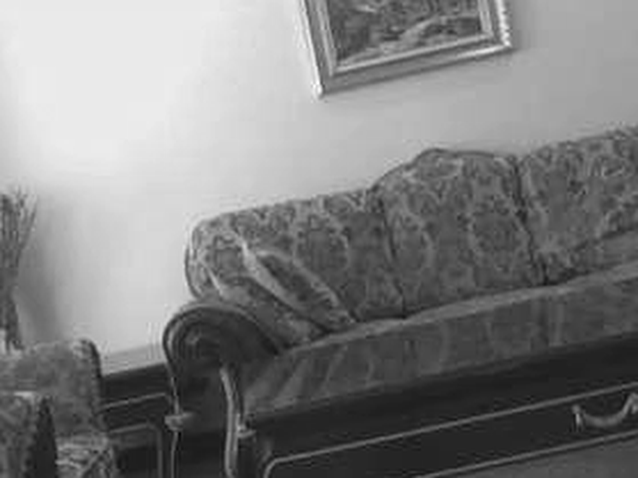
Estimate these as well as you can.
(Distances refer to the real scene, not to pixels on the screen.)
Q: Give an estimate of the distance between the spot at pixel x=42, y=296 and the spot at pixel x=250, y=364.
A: Roughly 1.28 m in a straight line.
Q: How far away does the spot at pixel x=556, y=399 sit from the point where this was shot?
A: The camera is 1.75 m from the spot at pixel x=556, y=399.
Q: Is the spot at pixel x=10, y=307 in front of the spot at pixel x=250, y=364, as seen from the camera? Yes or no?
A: No
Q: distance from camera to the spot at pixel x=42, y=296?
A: I'd estimate 3.68 m.
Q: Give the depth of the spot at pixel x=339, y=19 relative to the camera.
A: Maybe 3.82 m.
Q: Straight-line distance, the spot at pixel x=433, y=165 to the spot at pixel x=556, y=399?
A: Around 1.99 m.
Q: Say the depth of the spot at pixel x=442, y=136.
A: It's 3.86 m away.
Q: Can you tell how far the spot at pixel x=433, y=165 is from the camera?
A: The spot at pixel x=433, y=165 sits about 3.65 m away.
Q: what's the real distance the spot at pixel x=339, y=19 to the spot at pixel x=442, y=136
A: It's about 0.63 m.
